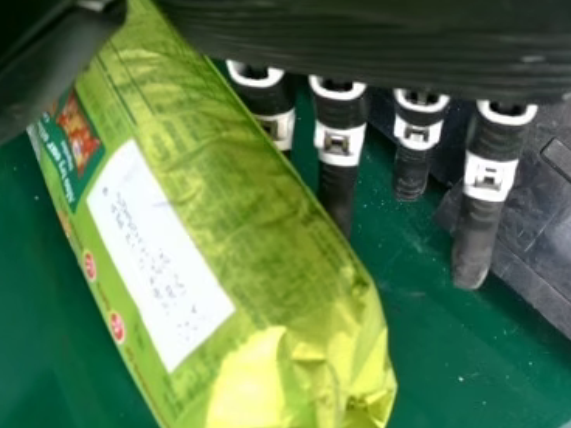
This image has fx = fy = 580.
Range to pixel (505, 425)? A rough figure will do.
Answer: 17 cm
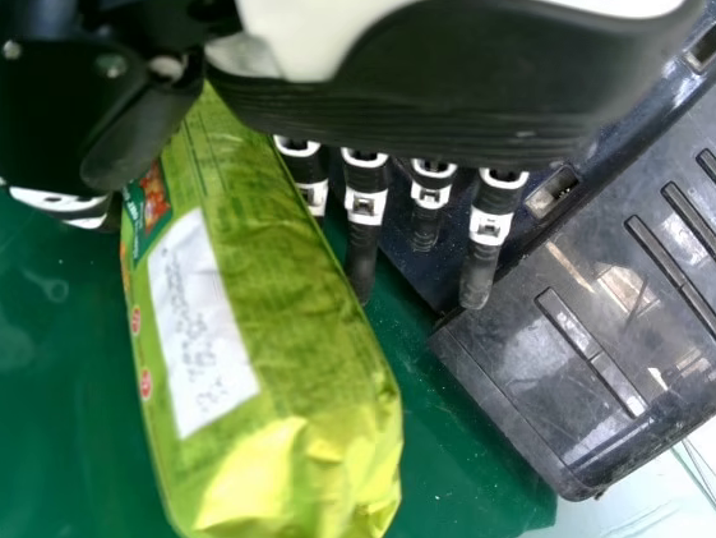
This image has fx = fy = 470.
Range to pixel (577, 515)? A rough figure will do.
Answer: 20 cm
